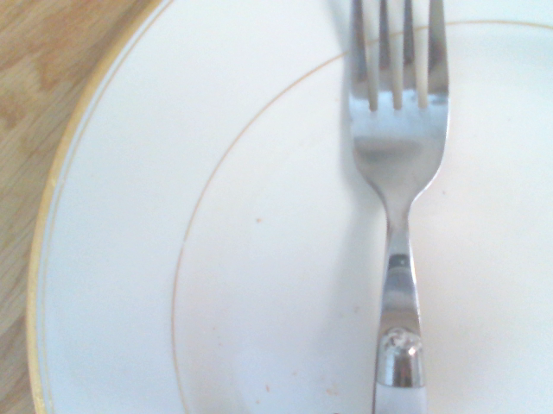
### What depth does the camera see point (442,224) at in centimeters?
15.4

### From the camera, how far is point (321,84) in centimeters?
15.1

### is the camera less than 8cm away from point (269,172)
nope

